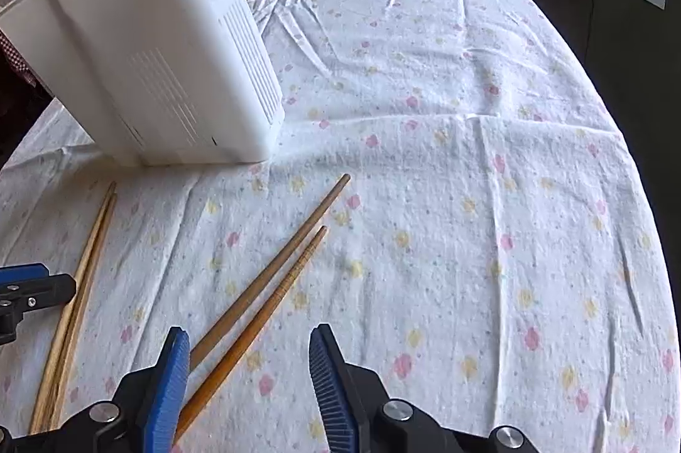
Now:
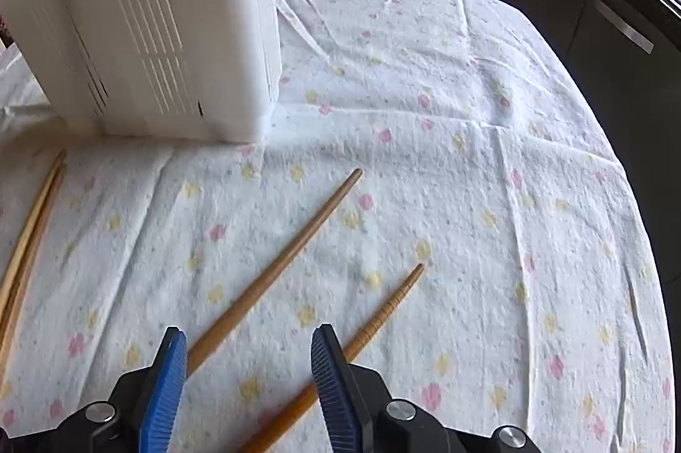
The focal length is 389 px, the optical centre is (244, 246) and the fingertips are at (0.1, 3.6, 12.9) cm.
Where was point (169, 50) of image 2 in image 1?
[178, 98]
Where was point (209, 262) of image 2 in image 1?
[226, 263]
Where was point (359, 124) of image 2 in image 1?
[350, 134]
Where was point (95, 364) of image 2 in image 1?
[140, 348]
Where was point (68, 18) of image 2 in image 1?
[96, 81]
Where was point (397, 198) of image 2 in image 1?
[382, 195]
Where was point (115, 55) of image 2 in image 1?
[140, 106]
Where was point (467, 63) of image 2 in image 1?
[460, 57]
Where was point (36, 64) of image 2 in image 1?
[78, 116]
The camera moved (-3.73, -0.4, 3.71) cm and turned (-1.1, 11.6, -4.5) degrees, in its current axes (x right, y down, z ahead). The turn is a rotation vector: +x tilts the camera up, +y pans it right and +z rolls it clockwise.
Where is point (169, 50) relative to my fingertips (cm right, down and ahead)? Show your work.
Same point in image 1: (178, 98)
Lens distortion: large, but it mostly cancels out here
Corrected for the turn = (178, 98) rotated by (1.1, -11.6, 4.5) degrees = (105, 73)
Shift in x = 105 - 169 = -64 px
Pixels from centre = 105 - 244 = -139 px
Depth = (focal length * move right - pixels from centre * move ahead) / shift = (389 * (-3.73) - (-139) * 3.71) / (-64) = (-1450.97 - (-515.69)) / (-64) = -935.28 / (-64) = 14.6 cm
Right of the camera: about -3.1 cm
Down from the camera: about -8.2 cm
Offset = (right, down, depth) - fingertips = (-3.1, -8.2, 14.6) - (0.1, 3.6, 12.9) = (-3.2, -11.8, 1.7) cm
If I closed now, would that point be between the fingertips? no
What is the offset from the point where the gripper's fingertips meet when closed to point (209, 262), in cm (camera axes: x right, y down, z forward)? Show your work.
Same point in image 1: (226, 263)
Lens distortion: small
Corrected for the turn = (226, 263) rotated by (1.1, -11.6, 4.5) degrees = (144, 251)
Shift in x = 144 - 209 = -65 px
Pixels from centre = 144 - 244 = -100 px
Depth = (focal length * move right - pixels from centre * move ahead) / shift = (389 * (-3.73) - (-100) * 3.71) / (-65) = (-1450.97 - (-371)) / (-65) = -1079.97 / (-65) = 16.6 cm
Right of the camera = (x - centre x) * depth / focal length = (209 - 244) * 16.6 / 389 = -1.5 cm
Down from the camera = (y - centre y) * depth / focal length = (262 - 246) * 16.6 / 389 = 0.7 cm
Offset = (right, down, depth) - fingertips = (-1.5, 0.7, 16.6) - (0.1, 3.6, 12.9) = (-1.6, -2.9, 3.7) cm
If I closed now, would that point be between the fingertips? no
